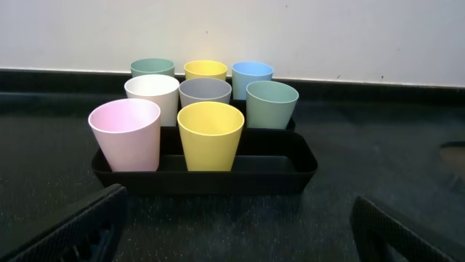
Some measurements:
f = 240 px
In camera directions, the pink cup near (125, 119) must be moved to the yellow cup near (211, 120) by 10.1 cm right, 0.0 cm down and 1.5 cm forward.
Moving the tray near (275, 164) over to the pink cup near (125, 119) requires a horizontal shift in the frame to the left.
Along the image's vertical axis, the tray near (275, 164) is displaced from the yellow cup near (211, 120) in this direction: down.
